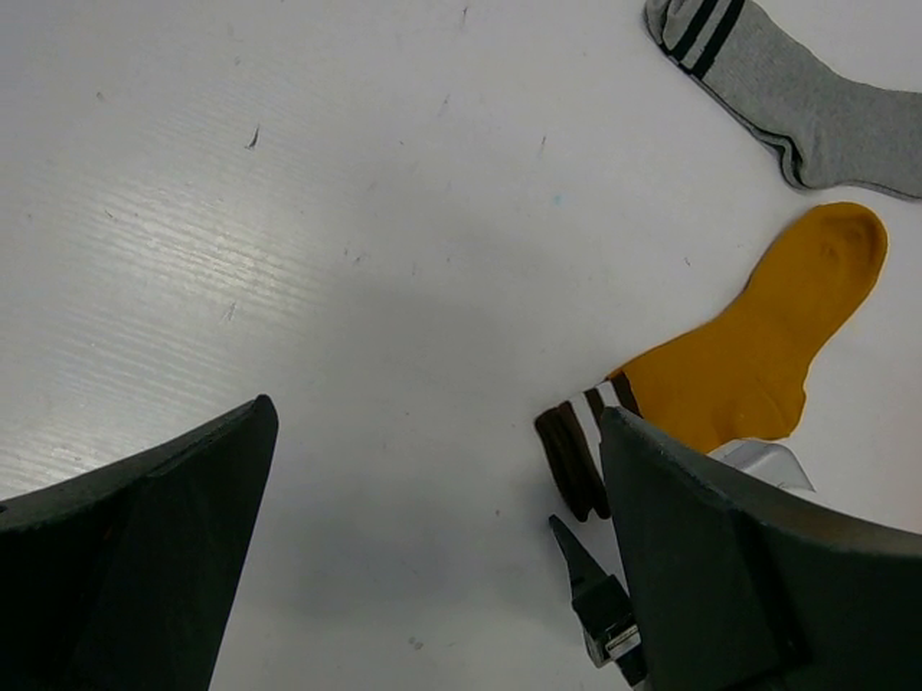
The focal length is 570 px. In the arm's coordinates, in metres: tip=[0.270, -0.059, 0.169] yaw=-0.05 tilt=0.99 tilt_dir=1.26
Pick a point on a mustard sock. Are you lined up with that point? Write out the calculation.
Mustard sock: at (725, 382)
Where the gripper would land, going straight down: (338, 398)
Error right in the image ≈ 0.258 m
Error up in the image ≈ 0.011 m
Image right, in the arm's axes = (cos(yaw), sin(yaw)) = (cos(-0.05), sin(-0.05)) = (0.999, -0.050)
Image up, in the arm's axes = (-sin(yaw), cos(yaw)) = (0.050, 0.999)
Move = error right · image right + error up · image up = 0.258 · (0.999, -0.050) + 0.011 · (0.050, 0.999) = (0.258, -0.002) m
Target = tip + move = (0.270, -0.059) + (0.258, -0.002) = (0.528, -0.061) m
Distance to move = √(0.258² + (-0.002)²) = 0.258 m
Lined up (within 0.02 m)? 0.258 ≥ 0.02, so no
